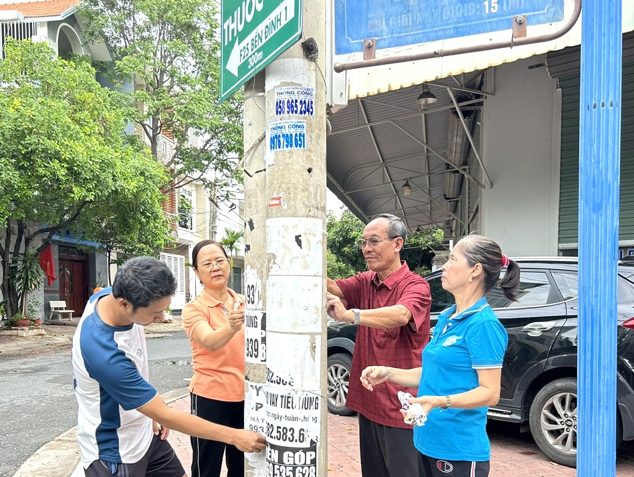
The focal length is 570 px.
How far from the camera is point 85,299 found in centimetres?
2366

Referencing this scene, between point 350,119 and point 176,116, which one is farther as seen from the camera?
point 176,116

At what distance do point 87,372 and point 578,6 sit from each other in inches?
94.2

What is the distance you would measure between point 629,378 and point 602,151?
11.4 ft

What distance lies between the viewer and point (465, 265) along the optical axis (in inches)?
98.3

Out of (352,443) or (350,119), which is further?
(350,119)

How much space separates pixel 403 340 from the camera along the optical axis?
305 cm

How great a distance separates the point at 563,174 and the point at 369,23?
695cm

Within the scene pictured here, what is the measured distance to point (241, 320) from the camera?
2.70 m

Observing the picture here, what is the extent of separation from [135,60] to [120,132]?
4.62 meters

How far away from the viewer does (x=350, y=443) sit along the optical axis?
5.59 metres

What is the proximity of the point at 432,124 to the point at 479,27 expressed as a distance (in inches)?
363

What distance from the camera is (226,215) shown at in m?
38.8

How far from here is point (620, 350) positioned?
4.60m

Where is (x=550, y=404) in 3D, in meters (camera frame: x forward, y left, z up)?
(5.05, -2.07, -1.47)

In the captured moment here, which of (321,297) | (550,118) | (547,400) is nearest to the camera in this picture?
(321,297)

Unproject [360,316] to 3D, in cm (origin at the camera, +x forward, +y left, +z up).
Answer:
(259, -20, -35)

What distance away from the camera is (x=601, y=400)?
71.9 inches

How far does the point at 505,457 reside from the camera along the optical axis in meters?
5.14

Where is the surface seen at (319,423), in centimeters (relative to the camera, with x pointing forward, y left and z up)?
(206, -1, -67)

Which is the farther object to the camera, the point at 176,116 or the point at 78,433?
the point at 176,116

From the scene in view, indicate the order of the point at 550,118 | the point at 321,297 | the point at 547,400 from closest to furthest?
the point at 321,297
the point at 547,400
the point at 550,118

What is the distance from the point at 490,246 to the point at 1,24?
70.1ft
